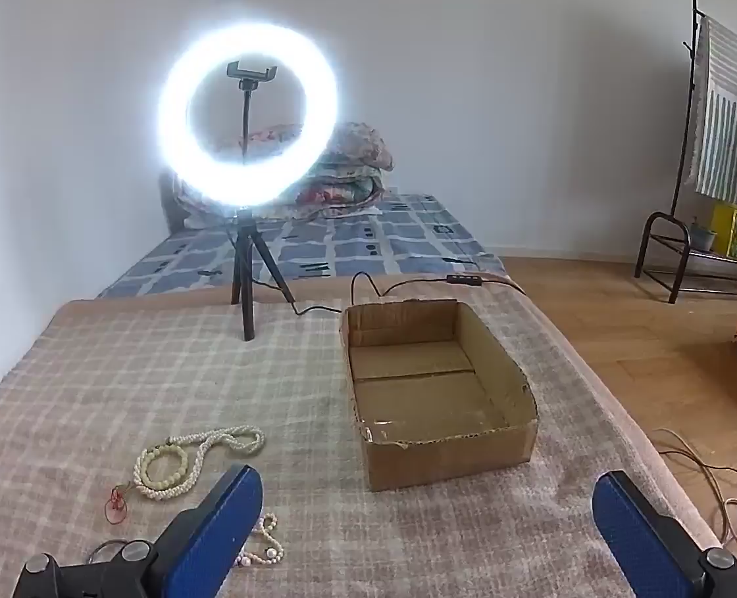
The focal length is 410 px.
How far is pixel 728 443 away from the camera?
2.301ft

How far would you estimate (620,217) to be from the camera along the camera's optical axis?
73.96 inches

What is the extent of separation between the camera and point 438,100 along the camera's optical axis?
165.9 centimetres

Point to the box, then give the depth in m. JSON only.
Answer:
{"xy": [441, 393], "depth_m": 0.459}

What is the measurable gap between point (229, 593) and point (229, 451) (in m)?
0.164

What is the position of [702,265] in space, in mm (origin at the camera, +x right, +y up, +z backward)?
(1969, 280, -1822)

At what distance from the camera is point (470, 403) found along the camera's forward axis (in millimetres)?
441

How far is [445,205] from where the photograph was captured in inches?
73.32

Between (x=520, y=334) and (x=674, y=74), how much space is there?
2.152 meters

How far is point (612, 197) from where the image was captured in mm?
1838

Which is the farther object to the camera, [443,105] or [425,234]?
[443,105]

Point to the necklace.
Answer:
(197,459)

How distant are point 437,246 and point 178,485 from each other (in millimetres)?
901

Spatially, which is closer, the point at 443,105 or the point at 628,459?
the point at 628,459

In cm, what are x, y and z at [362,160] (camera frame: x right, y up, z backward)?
(-2.9, 45.2, -126.6)

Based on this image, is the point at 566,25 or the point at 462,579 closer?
the point at 462,579

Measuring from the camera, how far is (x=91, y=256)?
2.785 ft

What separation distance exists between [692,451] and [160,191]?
1.764 meters

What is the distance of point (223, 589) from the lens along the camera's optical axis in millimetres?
245
